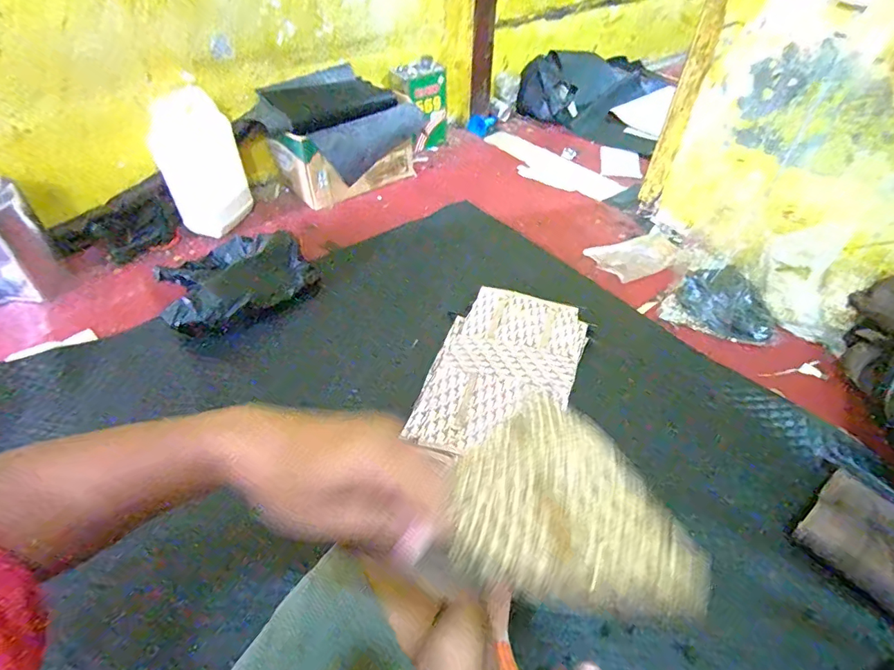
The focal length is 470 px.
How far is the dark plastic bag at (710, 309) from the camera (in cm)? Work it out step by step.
Edges: (663, 299), (775, 332)
Actual size ≈ 25.5 cm
Apparent size = √((775 - 663)² + (332 - 299)²) = 117 px
Depth = focal length × actual size / apparent size = 470 × 25.5 / 117 = 102.4 cm
